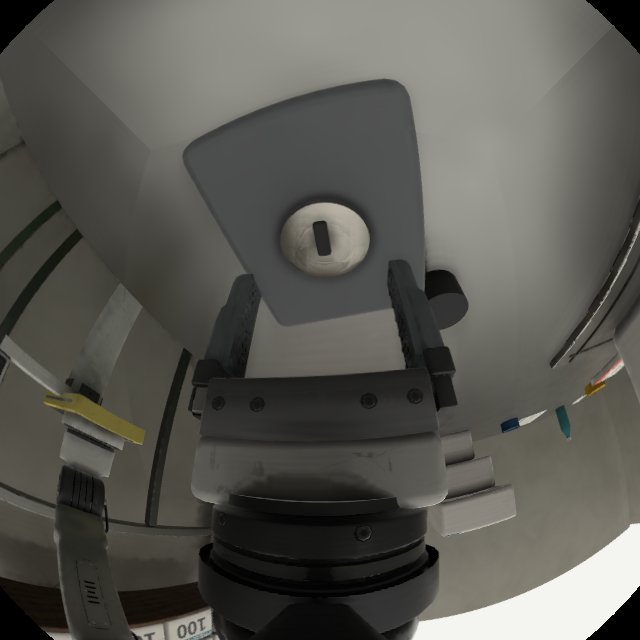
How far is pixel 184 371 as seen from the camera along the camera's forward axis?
124.6 cm

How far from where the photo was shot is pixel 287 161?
118 millimetres

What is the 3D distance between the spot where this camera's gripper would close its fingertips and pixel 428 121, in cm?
15.9

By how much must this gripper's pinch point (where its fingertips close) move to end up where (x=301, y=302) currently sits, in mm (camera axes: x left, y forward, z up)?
(16, 76, -8)

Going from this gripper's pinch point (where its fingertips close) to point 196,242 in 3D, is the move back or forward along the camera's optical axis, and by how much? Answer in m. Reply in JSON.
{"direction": "forward", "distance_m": 0.103}

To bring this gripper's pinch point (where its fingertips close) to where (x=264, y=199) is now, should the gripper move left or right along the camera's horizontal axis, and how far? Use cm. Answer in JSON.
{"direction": "left", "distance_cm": 3.4}

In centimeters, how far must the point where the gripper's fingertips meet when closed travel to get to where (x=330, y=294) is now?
7.0

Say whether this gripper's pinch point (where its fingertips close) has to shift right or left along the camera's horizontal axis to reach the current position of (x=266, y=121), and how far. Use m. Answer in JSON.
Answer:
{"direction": "left", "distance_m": 0.028}

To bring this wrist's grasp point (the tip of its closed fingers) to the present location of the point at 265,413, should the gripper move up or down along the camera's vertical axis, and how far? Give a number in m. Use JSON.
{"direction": "down", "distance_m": 0.048}

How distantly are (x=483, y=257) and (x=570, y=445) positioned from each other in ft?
12.04

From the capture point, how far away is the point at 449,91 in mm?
117

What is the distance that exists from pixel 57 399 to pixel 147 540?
143.4 cm

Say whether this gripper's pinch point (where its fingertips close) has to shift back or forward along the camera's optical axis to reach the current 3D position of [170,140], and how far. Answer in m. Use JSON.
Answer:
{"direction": "forward", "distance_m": 0.018}

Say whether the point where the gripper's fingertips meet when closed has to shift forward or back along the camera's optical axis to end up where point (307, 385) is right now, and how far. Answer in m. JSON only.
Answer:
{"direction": "back", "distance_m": 0.058}

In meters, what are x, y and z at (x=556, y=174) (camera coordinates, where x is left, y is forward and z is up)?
(-0.246, 0.145, 0.152)

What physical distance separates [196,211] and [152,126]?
0.10m

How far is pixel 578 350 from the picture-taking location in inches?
14.78

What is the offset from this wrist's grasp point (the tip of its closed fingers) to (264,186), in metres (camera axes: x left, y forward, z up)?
(0.033, 0.001, 0.056)

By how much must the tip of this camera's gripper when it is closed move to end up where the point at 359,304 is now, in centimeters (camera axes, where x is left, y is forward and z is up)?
(-3.2, 7.8, -0.9)

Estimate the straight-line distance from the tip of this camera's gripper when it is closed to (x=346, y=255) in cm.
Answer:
3.1
